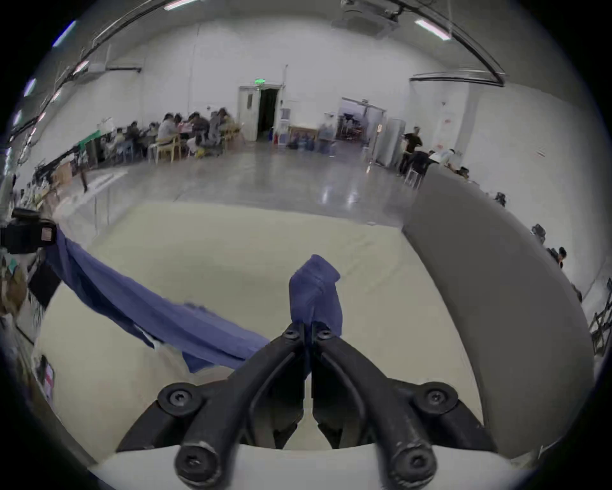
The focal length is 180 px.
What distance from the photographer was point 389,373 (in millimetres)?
421

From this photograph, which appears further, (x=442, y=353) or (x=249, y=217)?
(x=249, y=217)

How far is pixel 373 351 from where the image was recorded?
1.566 ft

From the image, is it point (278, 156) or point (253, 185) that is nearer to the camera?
point (253, 185)

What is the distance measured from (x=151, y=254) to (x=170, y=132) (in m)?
4.424

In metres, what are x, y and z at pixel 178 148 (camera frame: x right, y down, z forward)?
(-3.232, -2.455, 3.425)

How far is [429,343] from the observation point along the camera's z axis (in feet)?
1.642

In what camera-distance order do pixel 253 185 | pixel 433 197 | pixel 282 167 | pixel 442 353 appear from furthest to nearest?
pixel 282 167 → pixel 253 185 → pixel 433 197 → pixel 442 353

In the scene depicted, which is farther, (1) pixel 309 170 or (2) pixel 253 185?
(1) pixel 309 170

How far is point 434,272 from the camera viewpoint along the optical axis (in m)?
0.762

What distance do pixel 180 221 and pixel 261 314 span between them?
66.9 centimetres

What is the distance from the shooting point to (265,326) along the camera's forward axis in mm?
496

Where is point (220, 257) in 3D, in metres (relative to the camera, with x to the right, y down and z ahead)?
(-0.343, 0.048, 0.672)

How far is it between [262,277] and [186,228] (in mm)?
492

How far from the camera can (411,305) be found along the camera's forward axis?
2.077 feet

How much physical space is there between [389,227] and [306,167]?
2.953 meters

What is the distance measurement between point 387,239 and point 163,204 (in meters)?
1.387

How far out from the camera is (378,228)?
1.049 m

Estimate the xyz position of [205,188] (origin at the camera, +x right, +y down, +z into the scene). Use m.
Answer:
(-1.428, -0.810, 2.231)

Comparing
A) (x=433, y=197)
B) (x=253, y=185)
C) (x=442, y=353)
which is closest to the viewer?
(x=442, y=353)

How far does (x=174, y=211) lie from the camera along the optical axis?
84.9cm

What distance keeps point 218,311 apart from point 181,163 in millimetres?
3980

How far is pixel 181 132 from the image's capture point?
317.0cm
